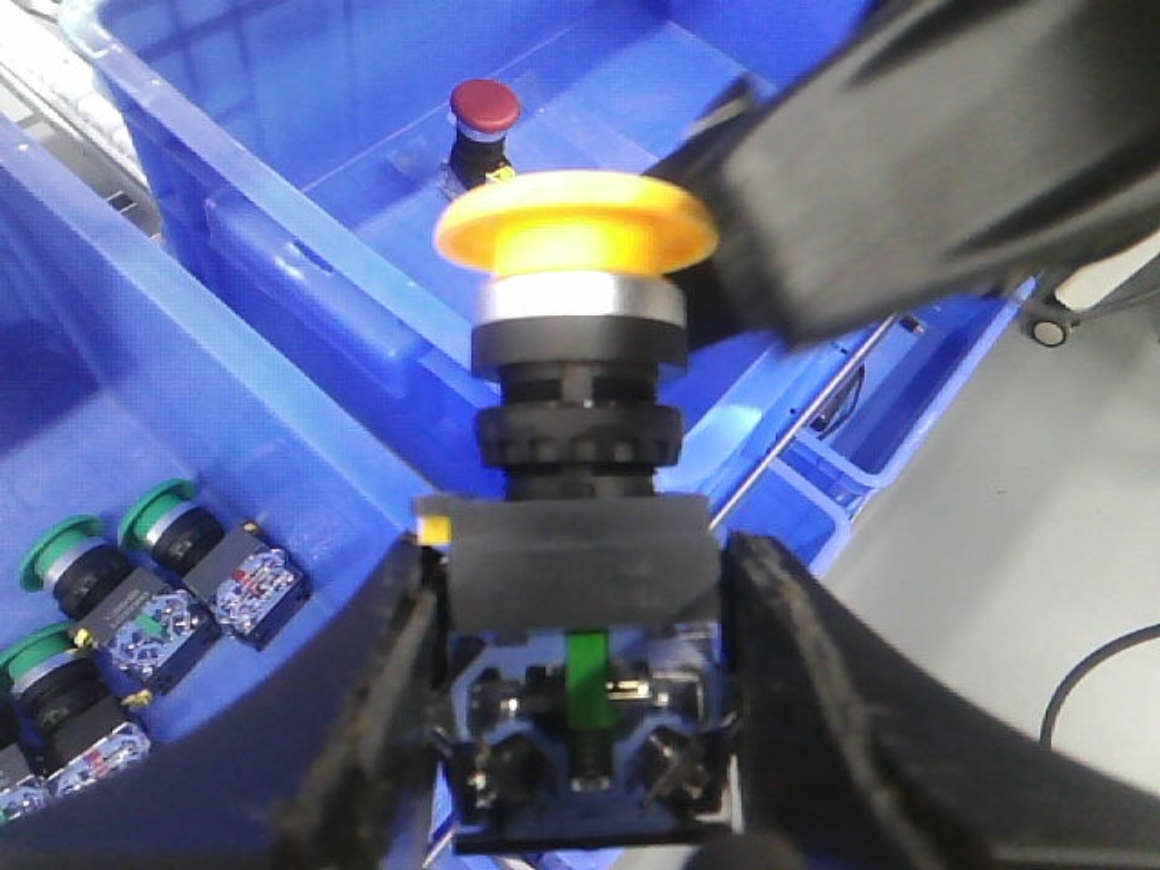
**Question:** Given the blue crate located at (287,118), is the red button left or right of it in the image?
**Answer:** right

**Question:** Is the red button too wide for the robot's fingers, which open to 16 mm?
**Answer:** Yes

